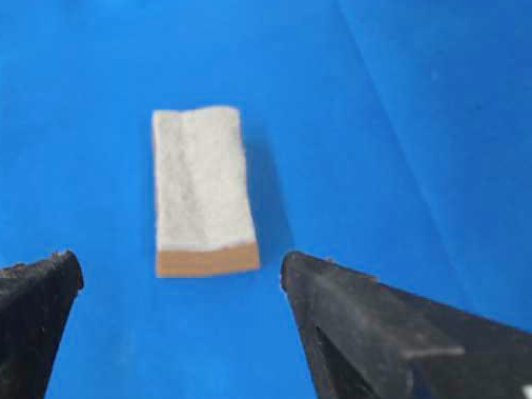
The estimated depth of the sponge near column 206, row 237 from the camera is 0.37 m.
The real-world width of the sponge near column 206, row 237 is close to 0.05 m.
